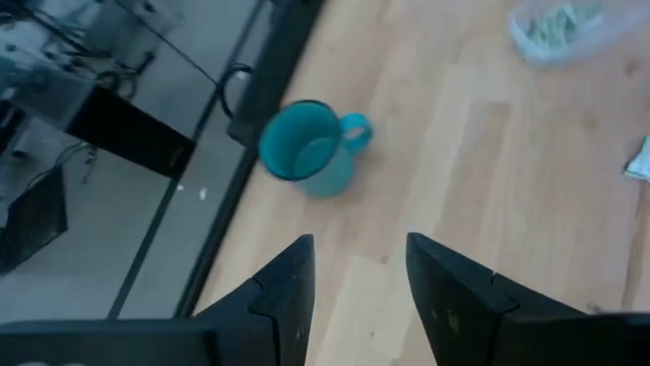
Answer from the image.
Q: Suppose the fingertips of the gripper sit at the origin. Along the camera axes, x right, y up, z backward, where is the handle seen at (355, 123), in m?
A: (0.025, 0.097, -0.304)
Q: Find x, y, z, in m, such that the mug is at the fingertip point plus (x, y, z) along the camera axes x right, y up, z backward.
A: (-0.032, 0.083, -0.360)
